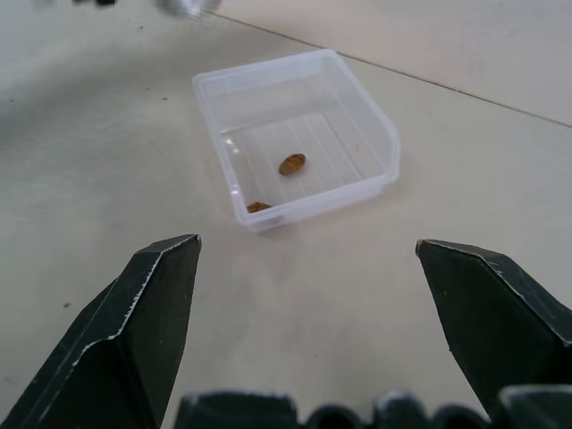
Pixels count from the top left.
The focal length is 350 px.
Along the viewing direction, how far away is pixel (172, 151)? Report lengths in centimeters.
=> 25.4 cm
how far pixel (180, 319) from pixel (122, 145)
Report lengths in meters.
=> 0.209 m
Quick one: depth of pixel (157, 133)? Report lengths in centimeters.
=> 26.3 cm
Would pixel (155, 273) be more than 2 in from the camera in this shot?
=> yes
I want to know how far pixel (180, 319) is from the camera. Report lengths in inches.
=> 3.3 in
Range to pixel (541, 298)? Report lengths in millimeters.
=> 64 mm
